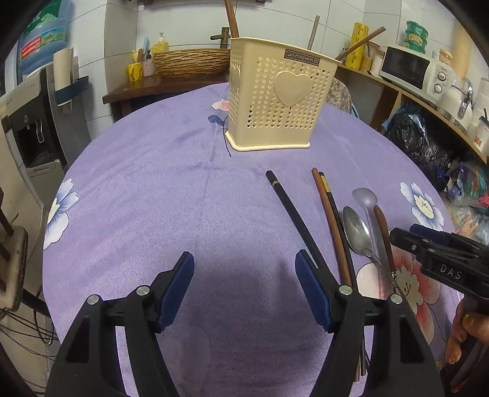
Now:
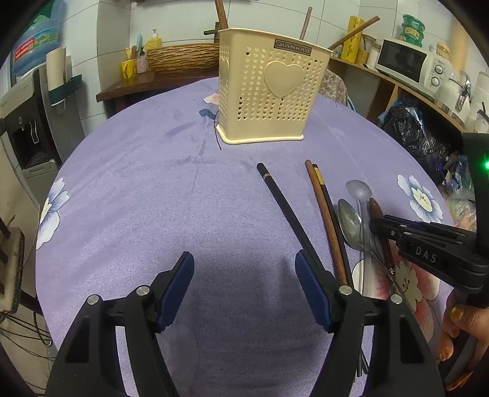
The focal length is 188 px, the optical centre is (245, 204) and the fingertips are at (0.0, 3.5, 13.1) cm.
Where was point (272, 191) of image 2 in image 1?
[281, 198]
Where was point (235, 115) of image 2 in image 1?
[245, 123]
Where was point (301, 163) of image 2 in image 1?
[307, 170]
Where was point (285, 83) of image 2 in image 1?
[293, 92]
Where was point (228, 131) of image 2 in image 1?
[237, 138]
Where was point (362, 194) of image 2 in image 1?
[369, 201]
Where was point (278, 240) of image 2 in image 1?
[287, 245]
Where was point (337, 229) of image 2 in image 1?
[343, 235]
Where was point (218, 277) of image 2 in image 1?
[230, 280]
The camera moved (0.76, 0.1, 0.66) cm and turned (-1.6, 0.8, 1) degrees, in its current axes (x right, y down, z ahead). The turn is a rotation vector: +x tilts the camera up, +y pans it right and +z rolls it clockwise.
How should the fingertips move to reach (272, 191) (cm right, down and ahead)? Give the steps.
Match in image 1: (281, 198)
Lens distortion: small
With the camera's turn undone = (281, 198) rotated by (1.6, -0.8, -1) degrees = (278, 192)
Disparity in x = 278 - 272 = 6 px, too small to triangulate
Estimated depth ≈ 19.0 cm
Right of the camera = (x - centre x) * depth / focal length = (272 - 245) * 19.0 / 188 = 2.7 cm
Down from the camera = (y - centre y) * depth / focal length = (191 - 204) * 19.0 / 188 = -1.3 cm
From the fingertips = (right, down, depth) - fingertips = (2.7, -1.3, 19.0) - (0.0, 3.5, 13.1) = (2.7, -4.8, 5.9) cm
Would the fingertips close on that exact spot? no
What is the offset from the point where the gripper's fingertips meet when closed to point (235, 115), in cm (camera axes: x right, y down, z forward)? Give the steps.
Match in image 1: (245, 123)
Lens distortion: small
With the camera's turn undone = (245, 123) rotated by (1.6, -0.8, -1) degrees = (241, 117)
Disparity in x = 241 - 235 = 6 px, too small to triangulate
Estimated depth ≈ 21.7 cm
Right of the camera ≈ -1.2 cm
Down from the camera ≈ -11.2 cm
From the fingertips = (right, down, depth) - fingertips = (-1.2, -11.2, 21.7) - (0.0, 3.5, 13.1) = (-1.2, -14.7, 8.6) cm
Would the fingertips close on that exact spot? no
